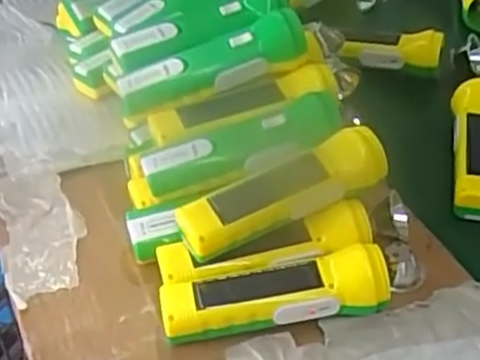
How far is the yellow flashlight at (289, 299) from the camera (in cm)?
51.5
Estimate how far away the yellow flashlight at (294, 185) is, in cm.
54.0
